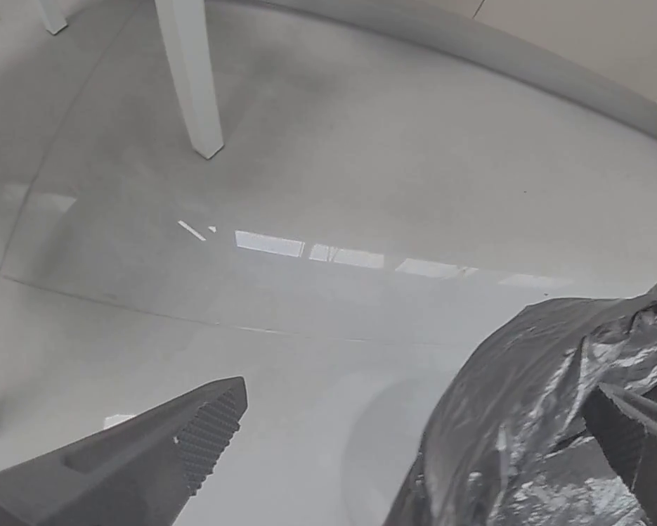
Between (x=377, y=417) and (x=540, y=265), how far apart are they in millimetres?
278

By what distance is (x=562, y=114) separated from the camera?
1.715 ft

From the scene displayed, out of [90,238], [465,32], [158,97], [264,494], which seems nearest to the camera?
[264,494]

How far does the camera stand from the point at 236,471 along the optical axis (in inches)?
12.14

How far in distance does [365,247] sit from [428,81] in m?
0.29

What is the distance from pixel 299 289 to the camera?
367 millimetres

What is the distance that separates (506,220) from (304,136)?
0.28 m

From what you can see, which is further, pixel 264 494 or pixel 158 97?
pixel 158 97

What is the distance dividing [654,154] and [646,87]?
9.09 inches

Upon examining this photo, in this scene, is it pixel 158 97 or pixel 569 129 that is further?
pixel 569 129

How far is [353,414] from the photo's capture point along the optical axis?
0.34 meters

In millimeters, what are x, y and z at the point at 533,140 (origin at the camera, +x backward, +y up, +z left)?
(-485, 187, -317)

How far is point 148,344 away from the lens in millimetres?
330

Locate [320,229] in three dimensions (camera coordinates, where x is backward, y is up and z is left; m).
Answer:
(-0.389, 0.035, 0.009)

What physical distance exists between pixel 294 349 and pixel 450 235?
8.52 inches

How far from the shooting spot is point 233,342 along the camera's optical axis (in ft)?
1.12

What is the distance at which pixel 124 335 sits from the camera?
1.079 feet

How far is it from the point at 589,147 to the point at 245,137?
0.56 m

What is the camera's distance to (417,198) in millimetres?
419

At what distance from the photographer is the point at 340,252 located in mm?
386

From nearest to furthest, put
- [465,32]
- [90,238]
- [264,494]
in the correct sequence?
[264,494] < [90,238] < [465,32]

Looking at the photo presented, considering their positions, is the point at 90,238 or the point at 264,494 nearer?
the point at 264,494

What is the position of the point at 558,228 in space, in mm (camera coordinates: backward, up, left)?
(-442, 42, -319)
